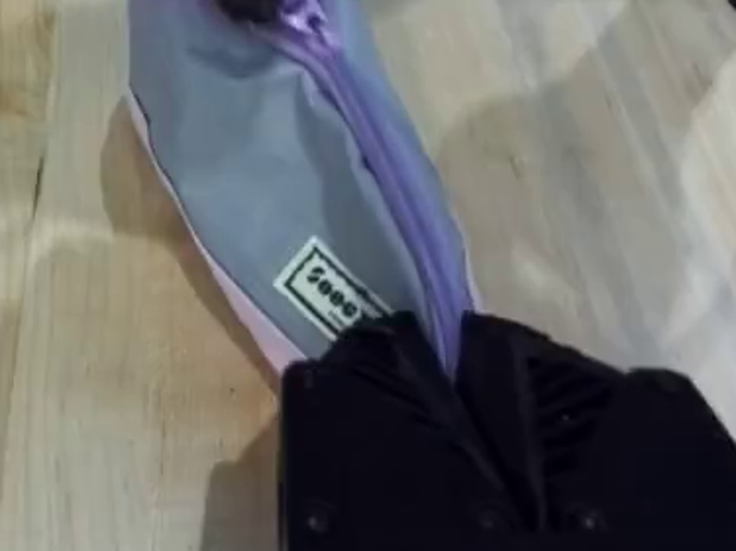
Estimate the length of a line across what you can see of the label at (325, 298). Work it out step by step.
Real size ≈ 1.7 cm
Edges: (307, 317), (350, 274)
Apparent size = sqrt((350 - 307)^2 + (317 - 274)^2) = 61 px
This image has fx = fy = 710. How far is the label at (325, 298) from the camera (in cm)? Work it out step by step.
Distance = focal length * real size / apparent size = 710 * 1.7 / 61 = 19.8 cm
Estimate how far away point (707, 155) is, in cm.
35.4
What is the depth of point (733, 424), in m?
0.280
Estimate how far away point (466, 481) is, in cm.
13.2
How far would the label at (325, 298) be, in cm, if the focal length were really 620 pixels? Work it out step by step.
Distance = focal length * real size / apparent size = 620 * 1.7 / 61 = 17.3 cm
